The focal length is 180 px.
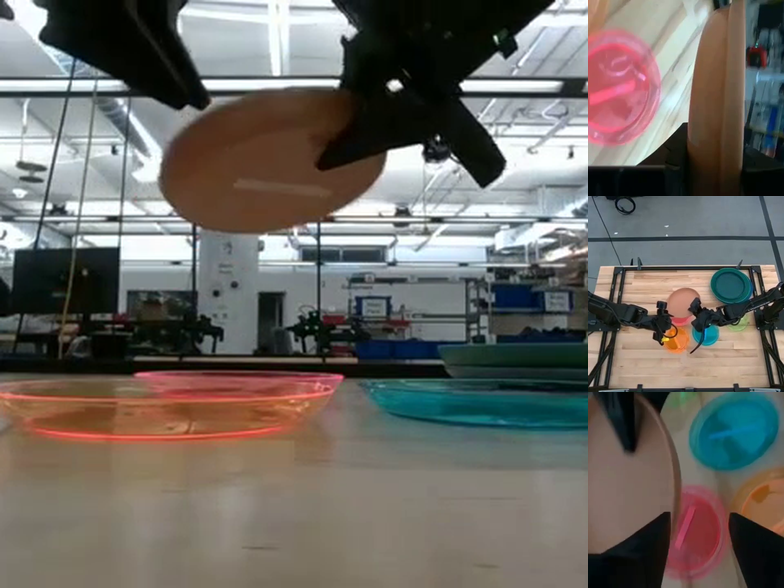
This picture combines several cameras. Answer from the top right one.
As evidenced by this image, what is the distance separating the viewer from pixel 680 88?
1.273 feet

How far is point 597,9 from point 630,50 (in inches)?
2.62

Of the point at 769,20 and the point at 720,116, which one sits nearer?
the point at 720,116

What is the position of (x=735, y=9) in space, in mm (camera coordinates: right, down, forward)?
(23, -41, 82)

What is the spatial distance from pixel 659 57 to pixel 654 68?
0.078ft

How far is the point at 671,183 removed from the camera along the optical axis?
3.9 centimetres

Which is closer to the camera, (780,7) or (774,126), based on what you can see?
(774,126)

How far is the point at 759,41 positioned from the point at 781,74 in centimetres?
97.7

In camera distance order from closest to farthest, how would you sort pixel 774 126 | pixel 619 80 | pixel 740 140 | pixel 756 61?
pixel 740 140
pixel 619 80
pixel 774 126
pixel 756 61

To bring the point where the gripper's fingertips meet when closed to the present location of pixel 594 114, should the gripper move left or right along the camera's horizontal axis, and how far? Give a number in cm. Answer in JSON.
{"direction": "left", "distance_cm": 12.8}

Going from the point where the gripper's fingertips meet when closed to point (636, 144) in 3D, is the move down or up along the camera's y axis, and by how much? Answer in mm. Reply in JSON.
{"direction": "down", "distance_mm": 58}

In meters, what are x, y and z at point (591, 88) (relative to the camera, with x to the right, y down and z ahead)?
(-0.119, -0.012, 0.219)

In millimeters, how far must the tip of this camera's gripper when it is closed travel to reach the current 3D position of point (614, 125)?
183

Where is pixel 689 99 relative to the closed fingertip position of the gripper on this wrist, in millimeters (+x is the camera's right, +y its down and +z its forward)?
(-3, -16, 315)

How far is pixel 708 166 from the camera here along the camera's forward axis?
0.064 m

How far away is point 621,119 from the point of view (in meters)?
0.262

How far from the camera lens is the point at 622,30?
249 mm

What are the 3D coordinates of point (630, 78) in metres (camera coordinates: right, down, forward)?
(-0.085, -0.030, 0.270)

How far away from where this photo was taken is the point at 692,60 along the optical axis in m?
0.422

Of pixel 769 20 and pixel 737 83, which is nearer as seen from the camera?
pixel 737 83

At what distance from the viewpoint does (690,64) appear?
16.29 inches

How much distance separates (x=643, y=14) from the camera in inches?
10.96

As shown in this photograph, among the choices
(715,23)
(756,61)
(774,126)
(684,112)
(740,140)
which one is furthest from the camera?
(756,61)

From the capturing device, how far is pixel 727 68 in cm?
7.1

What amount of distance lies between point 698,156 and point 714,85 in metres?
0.028
